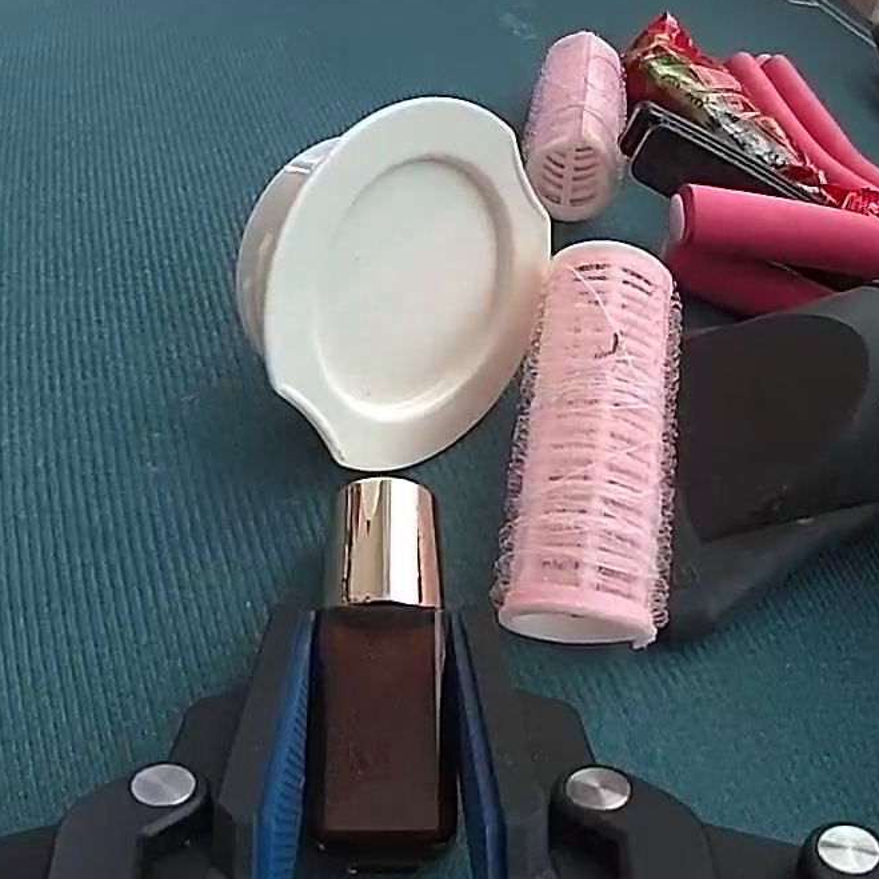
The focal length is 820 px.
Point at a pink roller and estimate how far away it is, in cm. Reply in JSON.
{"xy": [582, 567], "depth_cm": 12.1}
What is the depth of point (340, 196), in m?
0.121
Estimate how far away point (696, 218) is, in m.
0.167
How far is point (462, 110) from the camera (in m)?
0.130
